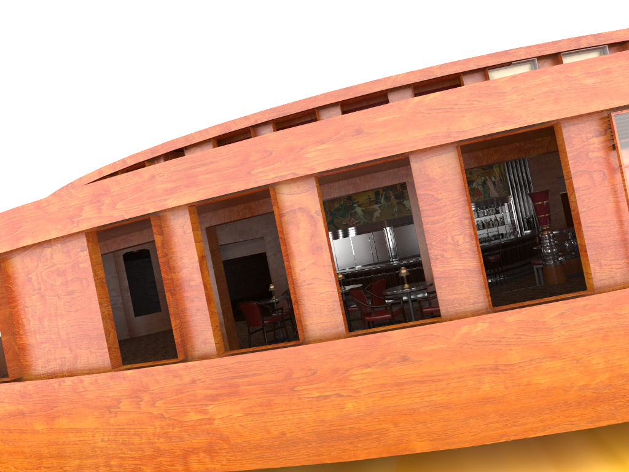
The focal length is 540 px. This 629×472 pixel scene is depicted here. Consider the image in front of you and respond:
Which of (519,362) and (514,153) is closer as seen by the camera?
(519,362)

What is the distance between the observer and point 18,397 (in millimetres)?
6194

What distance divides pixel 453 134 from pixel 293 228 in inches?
64.3

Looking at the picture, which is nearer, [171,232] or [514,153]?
[171,232]

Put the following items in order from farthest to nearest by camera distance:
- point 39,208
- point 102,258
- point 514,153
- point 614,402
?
point 102,258 > point 514,153 > point 39,208 > point 614,402

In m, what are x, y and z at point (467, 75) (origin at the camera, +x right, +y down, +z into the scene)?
(2.08, -2.28, 7.40)

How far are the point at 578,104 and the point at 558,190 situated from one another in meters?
13.0

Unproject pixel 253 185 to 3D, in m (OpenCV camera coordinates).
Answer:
(-0.54, -0.52, 4.88)

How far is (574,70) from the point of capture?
14.6 feet

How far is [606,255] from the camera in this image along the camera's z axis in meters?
4.65

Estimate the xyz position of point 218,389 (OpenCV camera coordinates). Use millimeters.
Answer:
(-889, 1356, 5071)

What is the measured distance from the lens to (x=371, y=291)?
7.90 metres

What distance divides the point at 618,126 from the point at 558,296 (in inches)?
59.1

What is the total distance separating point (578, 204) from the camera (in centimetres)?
466

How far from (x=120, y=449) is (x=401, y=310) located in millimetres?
3639

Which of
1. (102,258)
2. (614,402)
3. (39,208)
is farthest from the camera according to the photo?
(102,258)

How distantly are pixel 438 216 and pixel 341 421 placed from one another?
78.3 inches

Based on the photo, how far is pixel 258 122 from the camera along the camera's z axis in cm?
779

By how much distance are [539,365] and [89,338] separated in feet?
14.8

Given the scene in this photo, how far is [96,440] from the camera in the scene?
5667mm

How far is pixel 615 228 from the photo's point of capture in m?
4.64

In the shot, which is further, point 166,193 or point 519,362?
point 166,193

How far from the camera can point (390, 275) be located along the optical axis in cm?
1397
